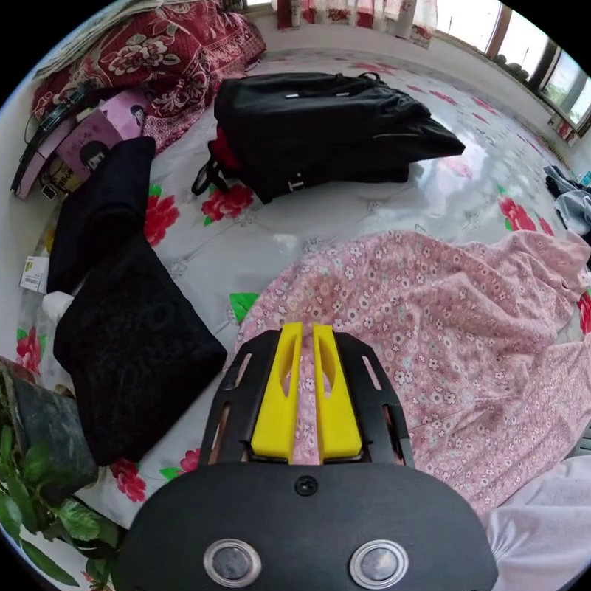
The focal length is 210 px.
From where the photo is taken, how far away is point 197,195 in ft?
0.980

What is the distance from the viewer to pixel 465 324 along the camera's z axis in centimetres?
20.0

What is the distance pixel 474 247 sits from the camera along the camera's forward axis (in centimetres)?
24.3

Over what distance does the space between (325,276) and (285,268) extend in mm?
57

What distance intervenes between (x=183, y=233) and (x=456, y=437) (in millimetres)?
469

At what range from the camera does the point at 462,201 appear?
0.289m

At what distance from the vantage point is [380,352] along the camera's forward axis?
0.689ft

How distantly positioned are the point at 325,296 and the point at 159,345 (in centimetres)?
18.4

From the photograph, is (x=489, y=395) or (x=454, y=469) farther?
(x=489, y=395)

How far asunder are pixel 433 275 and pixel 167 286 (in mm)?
319

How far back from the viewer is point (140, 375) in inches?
7.05

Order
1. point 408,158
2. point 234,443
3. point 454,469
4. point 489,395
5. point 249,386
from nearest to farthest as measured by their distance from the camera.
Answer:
point 234,443, point 249,386, point 454,469, point 489,395, point 408,158

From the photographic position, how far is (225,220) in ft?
0.932

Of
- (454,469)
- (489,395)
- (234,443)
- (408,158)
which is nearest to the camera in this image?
(234,443)

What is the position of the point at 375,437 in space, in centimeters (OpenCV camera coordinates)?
(2.7, 4.7, 5.5)

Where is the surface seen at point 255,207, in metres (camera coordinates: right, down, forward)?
(-0.058, -0.128, 0.288)

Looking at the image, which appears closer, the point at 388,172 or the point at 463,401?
the point at 463,401

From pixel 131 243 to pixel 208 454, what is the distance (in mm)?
312

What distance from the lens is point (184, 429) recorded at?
198 millimetres

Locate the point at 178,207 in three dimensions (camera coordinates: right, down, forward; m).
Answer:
(-0.196, -0.151, 0.304)

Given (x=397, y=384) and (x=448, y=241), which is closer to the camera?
(x=397, y=384)

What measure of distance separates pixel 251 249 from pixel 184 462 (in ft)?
0.943

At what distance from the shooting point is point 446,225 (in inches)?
10.57
